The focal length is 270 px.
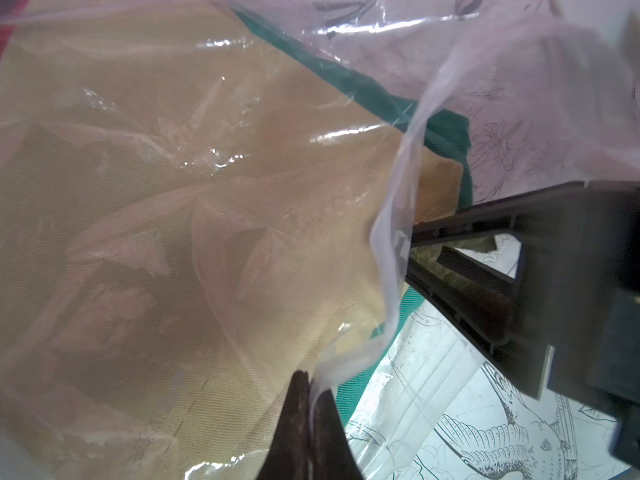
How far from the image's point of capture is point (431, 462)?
224 mm

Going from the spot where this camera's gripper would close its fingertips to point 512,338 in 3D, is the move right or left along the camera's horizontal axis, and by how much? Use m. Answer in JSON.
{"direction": "right", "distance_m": 0.076}

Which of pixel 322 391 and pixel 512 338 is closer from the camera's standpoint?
pixel 322 391

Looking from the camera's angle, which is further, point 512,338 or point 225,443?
point 225,443

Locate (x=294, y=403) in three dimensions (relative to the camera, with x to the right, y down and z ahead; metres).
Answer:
(-0.007, 0.043, 0.077)

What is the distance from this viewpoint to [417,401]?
0.739 ft

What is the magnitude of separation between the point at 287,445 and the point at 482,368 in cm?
22.3

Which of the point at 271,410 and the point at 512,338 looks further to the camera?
the point at 271,410

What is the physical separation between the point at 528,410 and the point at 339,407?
165mm

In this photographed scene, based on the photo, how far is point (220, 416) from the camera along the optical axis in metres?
0.160

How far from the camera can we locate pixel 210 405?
0.160m

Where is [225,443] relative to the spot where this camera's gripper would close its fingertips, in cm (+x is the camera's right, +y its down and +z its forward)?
(-5.4, 6.5, 6.5)

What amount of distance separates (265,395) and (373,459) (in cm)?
12.3

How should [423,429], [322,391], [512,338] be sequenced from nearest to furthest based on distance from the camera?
[322,391] < [512,338] < [423,429]

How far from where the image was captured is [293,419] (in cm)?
7.1

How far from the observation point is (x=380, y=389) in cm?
22.5

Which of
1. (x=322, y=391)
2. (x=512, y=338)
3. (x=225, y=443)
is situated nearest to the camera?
(x=322, y=391)

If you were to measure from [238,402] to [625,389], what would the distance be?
16.9cm

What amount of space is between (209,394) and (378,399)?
13.5 centimetres

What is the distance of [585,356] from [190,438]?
0.630 feet

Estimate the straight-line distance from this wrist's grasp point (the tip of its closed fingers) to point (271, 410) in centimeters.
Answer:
8.8

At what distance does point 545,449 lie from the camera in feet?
0.742

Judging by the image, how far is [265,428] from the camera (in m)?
0.164

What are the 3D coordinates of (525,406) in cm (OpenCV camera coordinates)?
(16.7, 12.6, 22.7)

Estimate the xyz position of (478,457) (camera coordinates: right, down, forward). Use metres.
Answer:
(0.128, 0.164, 0.224)

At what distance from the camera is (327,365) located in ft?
0.567
